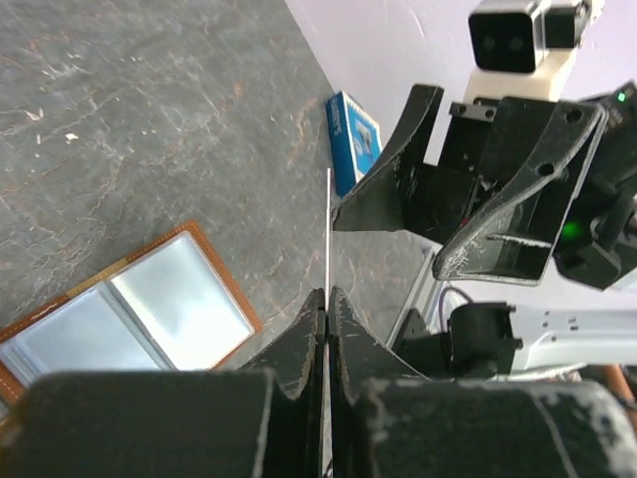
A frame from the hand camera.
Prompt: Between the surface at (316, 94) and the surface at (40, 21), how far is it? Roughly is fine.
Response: 0.40 meters

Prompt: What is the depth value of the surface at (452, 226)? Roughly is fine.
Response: 0.27 meters

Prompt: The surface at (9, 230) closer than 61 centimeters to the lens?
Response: yes

